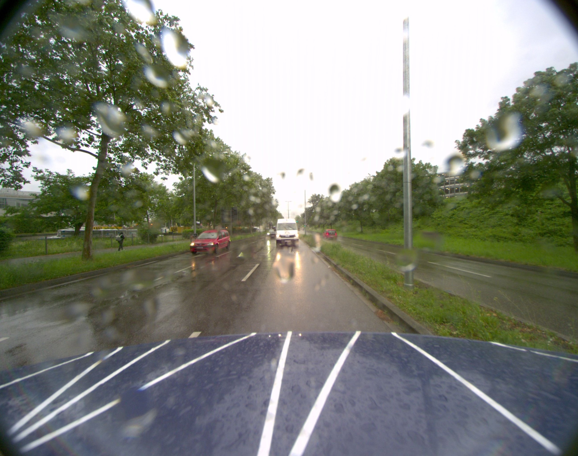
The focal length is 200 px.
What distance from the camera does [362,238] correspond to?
2818 cm

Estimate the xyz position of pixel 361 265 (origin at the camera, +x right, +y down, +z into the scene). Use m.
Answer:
(2.24, 1.11, 6.36)

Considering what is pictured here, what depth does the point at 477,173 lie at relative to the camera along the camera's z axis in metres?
10.5

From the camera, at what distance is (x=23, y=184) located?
9125 mm

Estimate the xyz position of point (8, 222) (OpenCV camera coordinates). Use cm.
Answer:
(-3174, -89, 2286)

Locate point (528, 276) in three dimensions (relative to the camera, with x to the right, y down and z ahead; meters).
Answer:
(10.00, 1.94, 8.50)

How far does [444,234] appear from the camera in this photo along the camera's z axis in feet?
71.2

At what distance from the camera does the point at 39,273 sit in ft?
20.5

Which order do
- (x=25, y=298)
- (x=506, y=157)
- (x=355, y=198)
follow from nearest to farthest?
1. (x=25, y=298)
2. (x=506, y=157)
3. (x=355, y=198)

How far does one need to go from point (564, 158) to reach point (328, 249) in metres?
11.0

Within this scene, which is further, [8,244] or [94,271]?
[8,244]

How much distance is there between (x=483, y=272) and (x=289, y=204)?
57.8 metres

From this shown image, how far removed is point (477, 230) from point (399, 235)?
31.1 feet

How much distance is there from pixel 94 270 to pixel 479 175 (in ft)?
59.5

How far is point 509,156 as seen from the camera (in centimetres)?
922

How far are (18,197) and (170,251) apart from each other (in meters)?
70.3

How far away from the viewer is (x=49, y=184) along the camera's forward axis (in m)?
23.8

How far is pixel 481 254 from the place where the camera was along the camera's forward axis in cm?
1092

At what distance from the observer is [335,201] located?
5536 cm

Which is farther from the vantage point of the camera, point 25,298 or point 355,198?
point 355,198

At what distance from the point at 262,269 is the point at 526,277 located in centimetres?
1107

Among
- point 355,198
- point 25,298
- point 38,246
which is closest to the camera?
point 25,298

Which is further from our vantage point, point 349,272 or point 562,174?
point 562,174
